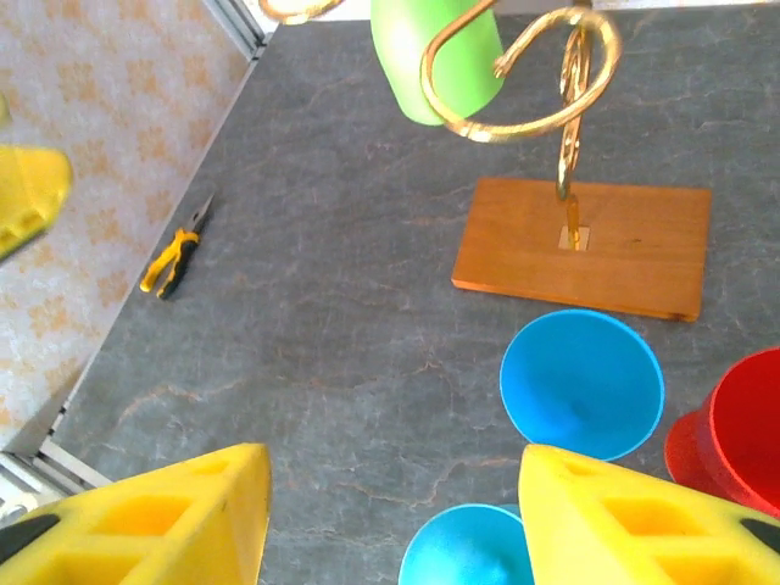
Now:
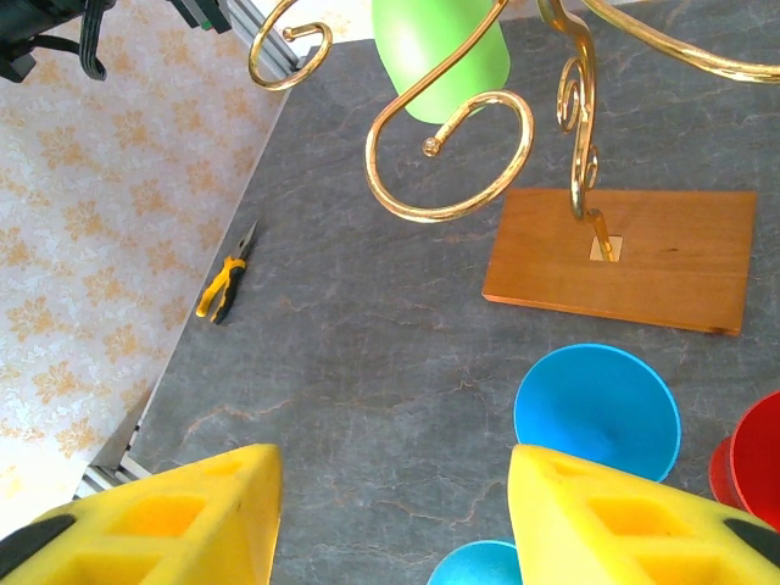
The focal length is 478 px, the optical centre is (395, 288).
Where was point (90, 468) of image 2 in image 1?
[4, 455]
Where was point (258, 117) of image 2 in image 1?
[218, 90]
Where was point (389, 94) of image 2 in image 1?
[361, 76]
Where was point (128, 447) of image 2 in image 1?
[51, 432]
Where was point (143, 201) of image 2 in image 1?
[86, 163]
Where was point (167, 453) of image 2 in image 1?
[98, 437]
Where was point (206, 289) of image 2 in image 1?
[153, 262]
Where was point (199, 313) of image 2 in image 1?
[143, 288]
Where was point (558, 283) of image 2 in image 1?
[528, 267]
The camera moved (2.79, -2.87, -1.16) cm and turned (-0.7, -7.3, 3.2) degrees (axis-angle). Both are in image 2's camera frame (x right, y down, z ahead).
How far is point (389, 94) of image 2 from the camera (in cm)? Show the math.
Same point in image 1: (361, 76)
Lens distortion: small
Corrected for the turn = (361, 76) rotated by (0.7, 7.3, -3.2) degrees = (410, 70)
Shift in y = 70 - 94 = -24 px
Pixels from centre = 70 - 288 = -218 px
Depth = (focal length * move down - pixels from centre * move ahead) / shift = (478 * (-2.87) - (-218) * (-1.16)) / (-24) = (-1371.86 - 252.88) / (-24) = -1624.74 / (-24) = 67.7 cm
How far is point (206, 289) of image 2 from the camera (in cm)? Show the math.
Same point in image 1: (153, 262)
Lens distortion: small
Corrected for the turn = (153, 262) rotated by (0.7, 7.3, -3.2) degrees = (224, 269)
Shift in y = 269 - 289 = -20 px
Pixels from centre = 269 - 288 = -19 px
Depth = (focal length * move down - pixels from centre * move ahead) / shift = (478 * (-2.87) - (-19) * (-1.16)) / (-20) = (-1371.86 - 22.04) / (-20) = -1393.9 / (-20) = 69.7 cm
